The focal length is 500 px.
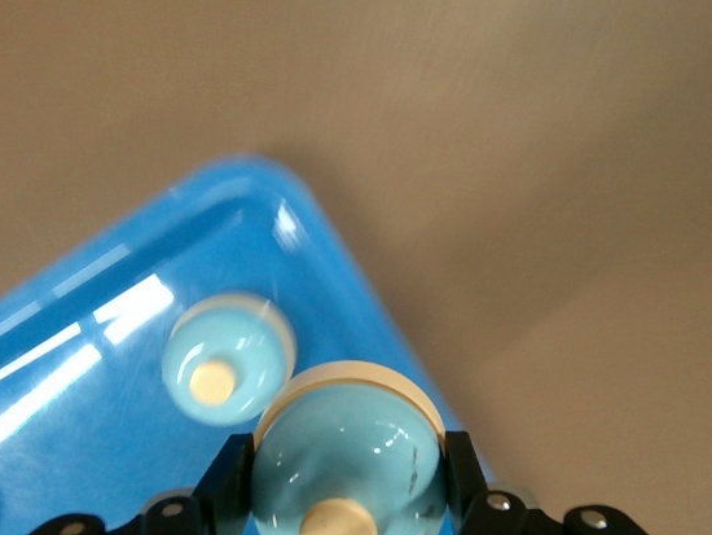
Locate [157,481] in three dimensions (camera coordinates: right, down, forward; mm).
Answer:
(-110, 118, 280)

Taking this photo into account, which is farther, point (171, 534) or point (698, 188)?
point (698, 188)

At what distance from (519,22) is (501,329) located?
6.25 inches

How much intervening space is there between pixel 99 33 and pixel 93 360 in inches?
6.53

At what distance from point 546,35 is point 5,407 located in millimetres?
343

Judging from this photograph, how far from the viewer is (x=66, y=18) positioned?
0.820ft

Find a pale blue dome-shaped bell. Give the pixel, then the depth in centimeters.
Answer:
(341,473), 12.7 centimeters

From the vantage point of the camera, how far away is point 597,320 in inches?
10.57

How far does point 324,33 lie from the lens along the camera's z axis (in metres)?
0.25

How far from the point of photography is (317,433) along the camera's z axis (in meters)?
0.13

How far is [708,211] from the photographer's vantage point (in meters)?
0.26

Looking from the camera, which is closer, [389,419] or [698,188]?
[389,419]

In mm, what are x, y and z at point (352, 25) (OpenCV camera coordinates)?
(-1, -120, 249)

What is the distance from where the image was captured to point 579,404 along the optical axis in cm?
27.5

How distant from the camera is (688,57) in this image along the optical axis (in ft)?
0.82

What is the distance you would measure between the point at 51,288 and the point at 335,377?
0.16 m

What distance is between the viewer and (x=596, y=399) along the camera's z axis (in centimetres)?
27.5

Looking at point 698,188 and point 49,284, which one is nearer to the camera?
point 49,284
